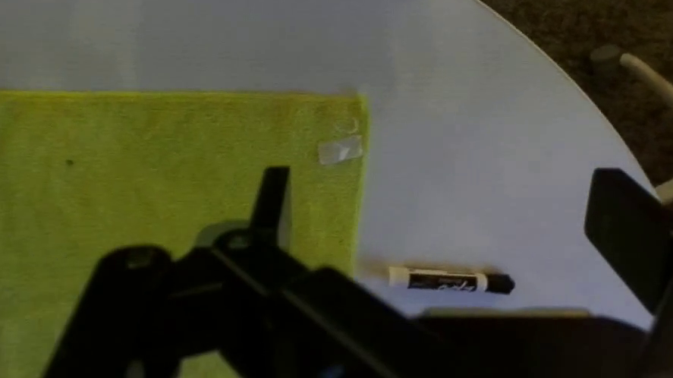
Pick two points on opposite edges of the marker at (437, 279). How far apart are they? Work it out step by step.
Actual size ≈ 11.9 cm
Edge pixels: (389, 276), (514, 285)
Apparent size = √((514 − 389)² + (285 − 276)²) = 125 px
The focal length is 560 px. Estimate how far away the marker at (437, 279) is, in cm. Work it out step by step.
Depth = focal length × actual size / apparent size = 560 × 11.9 / 125 = 53.3 cm
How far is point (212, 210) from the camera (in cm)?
46.7
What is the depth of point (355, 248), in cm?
49.3
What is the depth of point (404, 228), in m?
0.49
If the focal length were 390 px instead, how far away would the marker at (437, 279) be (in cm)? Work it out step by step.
Depth = focal length × actual size / apparent size = 390 × 11.9 / 125 = 37.1 cm
